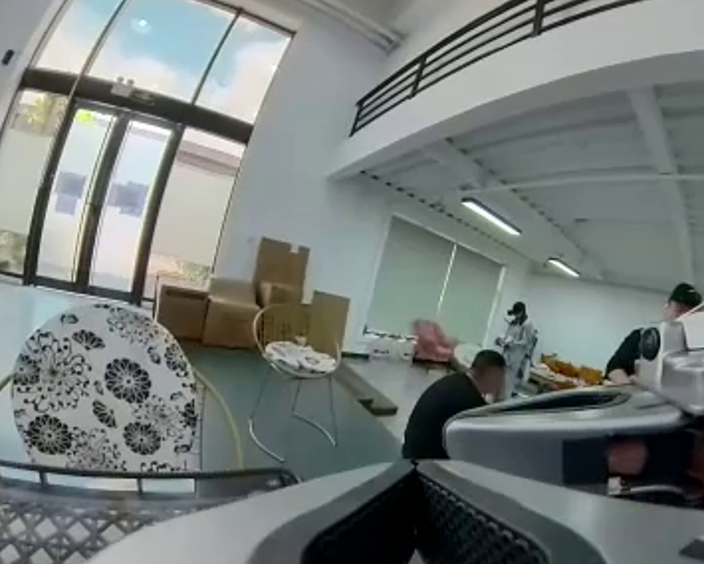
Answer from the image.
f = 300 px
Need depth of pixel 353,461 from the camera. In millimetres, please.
About 1498 millimetres.
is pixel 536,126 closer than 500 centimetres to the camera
Yes.
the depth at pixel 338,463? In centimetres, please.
About 145.1 centimetres.
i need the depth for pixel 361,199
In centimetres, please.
About 435.8 centimetres.
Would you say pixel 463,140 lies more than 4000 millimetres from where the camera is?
No.
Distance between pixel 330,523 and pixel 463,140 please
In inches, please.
About 125.1 inches.
